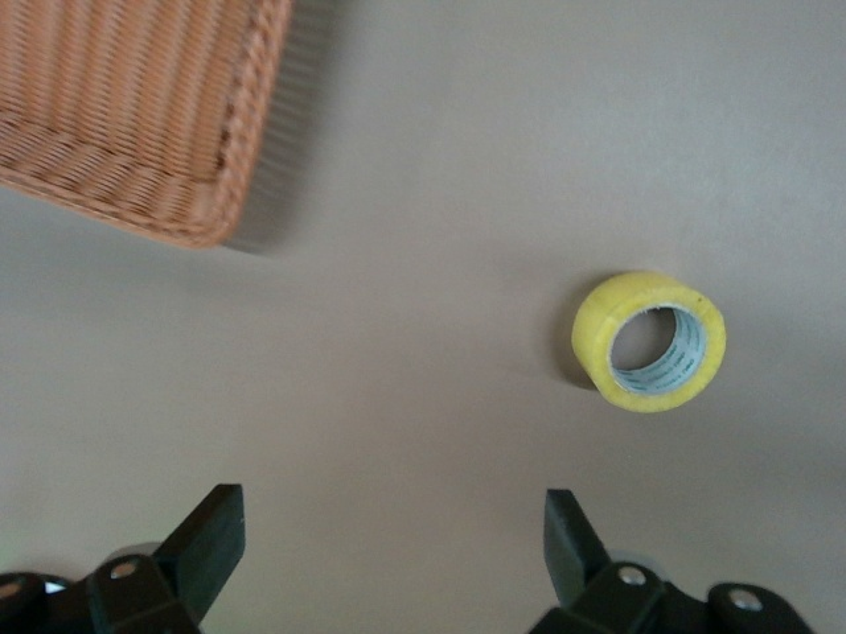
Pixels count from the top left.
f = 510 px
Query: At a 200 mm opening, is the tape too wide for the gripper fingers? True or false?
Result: false
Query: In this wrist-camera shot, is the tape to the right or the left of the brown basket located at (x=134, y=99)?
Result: right
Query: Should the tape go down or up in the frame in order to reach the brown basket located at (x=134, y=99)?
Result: up
